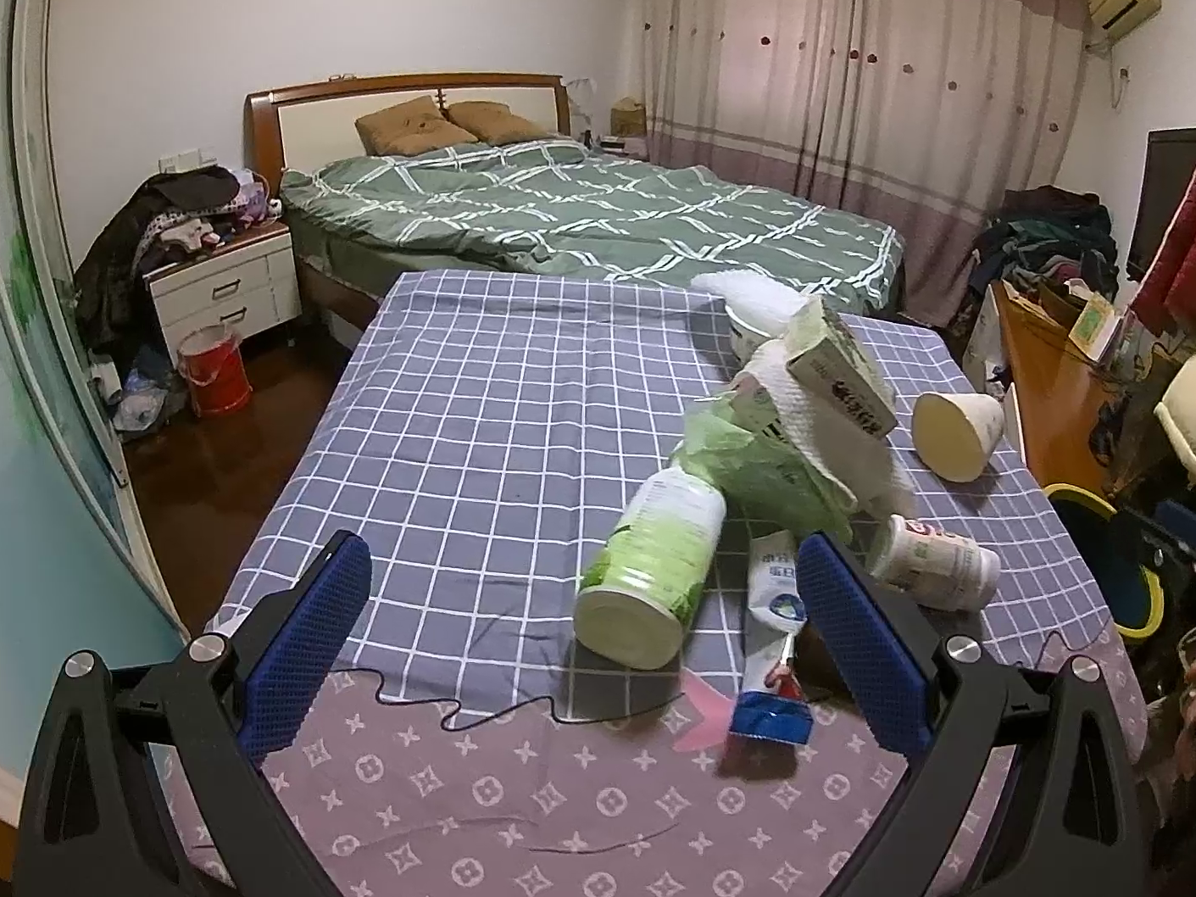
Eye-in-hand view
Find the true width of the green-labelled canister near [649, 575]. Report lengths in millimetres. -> Roughly 49 millimetres
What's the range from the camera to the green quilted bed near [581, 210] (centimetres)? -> Roughly 160.5 centimetres
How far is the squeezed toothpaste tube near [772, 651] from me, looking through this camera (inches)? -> Roughly 8.3 inches
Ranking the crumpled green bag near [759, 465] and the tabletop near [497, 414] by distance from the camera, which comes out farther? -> The tabletop
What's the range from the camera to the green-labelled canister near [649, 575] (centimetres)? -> Roughly 21.2 centimetres
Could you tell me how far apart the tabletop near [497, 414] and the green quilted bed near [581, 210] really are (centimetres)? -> Roughly 135.4 centimetres
